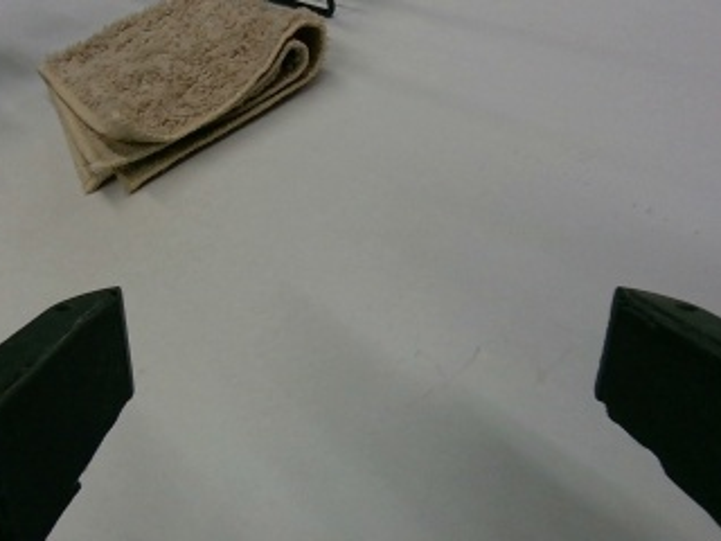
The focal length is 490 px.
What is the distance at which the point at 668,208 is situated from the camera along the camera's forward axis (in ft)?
0.569

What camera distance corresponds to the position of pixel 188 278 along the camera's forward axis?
17.7cm

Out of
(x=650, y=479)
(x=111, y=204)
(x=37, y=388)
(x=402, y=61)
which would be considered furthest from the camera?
(x=402, y=61)

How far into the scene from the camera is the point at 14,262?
0.632 ft

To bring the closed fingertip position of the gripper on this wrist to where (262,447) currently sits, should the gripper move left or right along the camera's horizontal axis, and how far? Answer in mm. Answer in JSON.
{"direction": "left", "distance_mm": 26}

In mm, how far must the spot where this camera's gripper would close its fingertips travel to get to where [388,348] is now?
44

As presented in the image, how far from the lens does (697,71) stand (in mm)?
216

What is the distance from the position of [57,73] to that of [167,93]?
8.5 centimetres

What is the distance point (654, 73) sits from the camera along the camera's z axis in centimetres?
21.8

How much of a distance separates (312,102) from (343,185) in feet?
0.204

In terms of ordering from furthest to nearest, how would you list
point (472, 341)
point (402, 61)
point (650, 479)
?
point (402, 61)
point (472, 341)
point (650, 479)

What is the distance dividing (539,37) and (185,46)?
7.07 inches

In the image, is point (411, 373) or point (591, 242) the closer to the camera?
point (411, 373)

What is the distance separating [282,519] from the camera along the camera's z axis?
0.124 metres

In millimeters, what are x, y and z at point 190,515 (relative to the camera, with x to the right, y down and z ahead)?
(-45, 65, 127)

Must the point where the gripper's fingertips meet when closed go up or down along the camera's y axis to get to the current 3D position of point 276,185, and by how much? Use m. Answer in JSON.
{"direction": "up", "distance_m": 0.042}

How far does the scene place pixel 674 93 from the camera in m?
0.208

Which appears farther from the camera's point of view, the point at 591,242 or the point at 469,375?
the point at 591,242

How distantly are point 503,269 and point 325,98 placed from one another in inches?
4.99

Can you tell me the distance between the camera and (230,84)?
22.4cm

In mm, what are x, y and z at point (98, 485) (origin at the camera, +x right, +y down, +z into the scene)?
(-75, 62, 133)

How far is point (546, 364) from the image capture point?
144 millimetres

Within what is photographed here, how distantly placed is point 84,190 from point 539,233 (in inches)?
7.58

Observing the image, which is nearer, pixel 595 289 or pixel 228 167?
pixel 595 289

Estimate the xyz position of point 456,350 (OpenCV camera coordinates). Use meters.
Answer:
(0.028, 0.024, 0.149)

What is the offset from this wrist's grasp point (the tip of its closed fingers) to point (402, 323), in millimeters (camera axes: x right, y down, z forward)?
(14, 10, 44)

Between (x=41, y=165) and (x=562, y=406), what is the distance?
25.1cm
